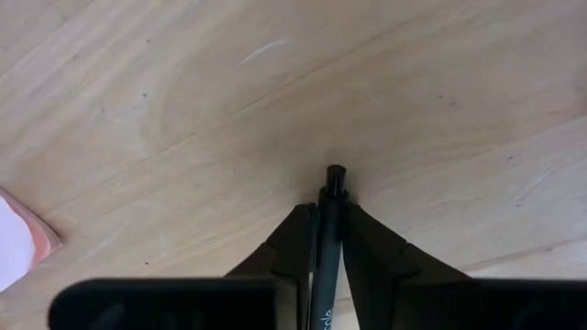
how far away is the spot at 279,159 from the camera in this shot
It's about 9.9cm away.
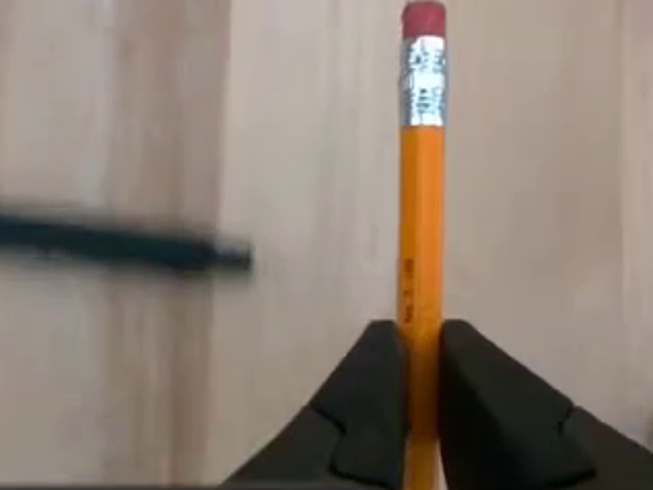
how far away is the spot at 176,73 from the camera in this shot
It's about 14.1cm away.
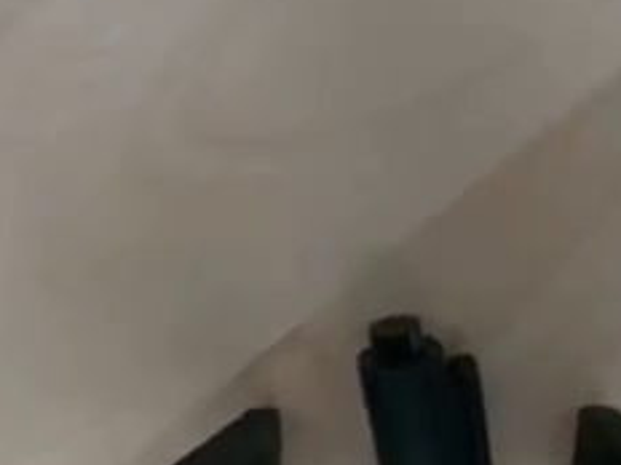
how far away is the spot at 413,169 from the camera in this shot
It's about 8.9cm away.
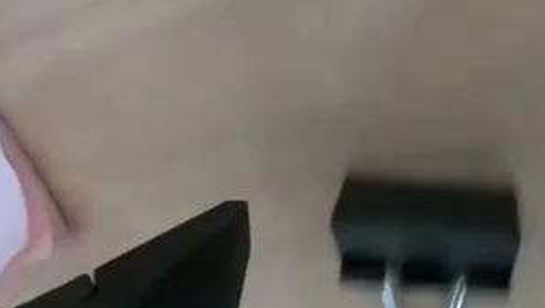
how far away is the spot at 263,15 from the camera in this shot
It's about 8.5cm away.
